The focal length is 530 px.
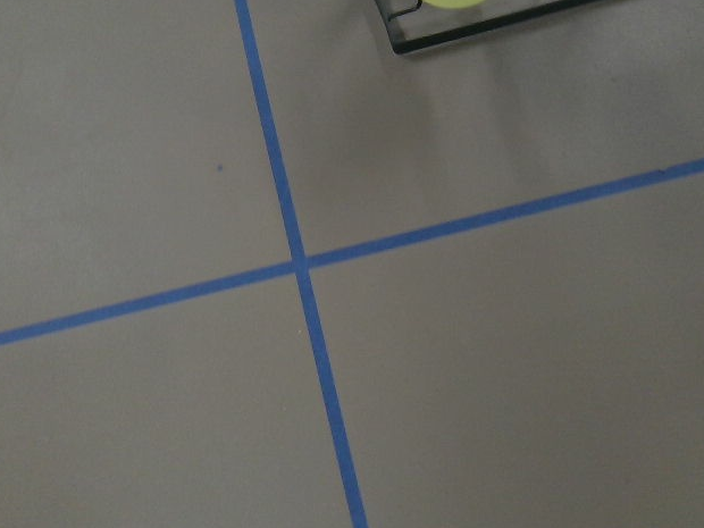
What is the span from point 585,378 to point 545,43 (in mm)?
252

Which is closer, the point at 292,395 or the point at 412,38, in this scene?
the point at 292,395

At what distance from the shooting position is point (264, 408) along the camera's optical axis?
1.228 feet

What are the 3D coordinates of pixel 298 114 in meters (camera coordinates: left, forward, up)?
(0.043, 0.417, 0.118)

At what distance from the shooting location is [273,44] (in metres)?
0.431

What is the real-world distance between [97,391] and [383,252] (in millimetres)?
236

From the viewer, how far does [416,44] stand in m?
0.412

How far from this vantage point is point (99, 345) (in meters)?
0.396

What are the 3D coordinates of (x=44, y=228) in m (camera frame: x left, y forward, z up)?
(0.245, 0.420, 0.028)

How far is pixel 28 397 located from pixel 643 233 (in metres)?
0.465

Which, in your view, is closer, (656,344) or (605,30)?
(656,344)

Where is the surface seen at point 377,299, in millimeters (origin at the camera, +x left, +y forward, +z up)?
(-19, 381, -26)

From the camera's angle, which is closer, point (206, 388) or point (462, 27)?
point (206, 388)

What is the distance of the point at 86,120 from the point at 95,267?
126mm

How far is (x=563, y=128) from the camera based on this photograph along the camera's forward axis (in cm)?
39.2

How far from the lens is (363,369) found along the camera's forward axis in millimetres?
373

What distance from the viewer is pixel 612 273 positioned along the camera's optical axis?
14.50 inches

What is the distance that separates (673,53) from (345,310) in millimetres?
311

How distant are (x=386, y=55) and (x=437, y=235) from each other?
151 millimetres

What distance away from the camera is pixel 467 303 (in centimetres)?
37.4

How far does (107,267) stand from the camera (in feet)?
1.337
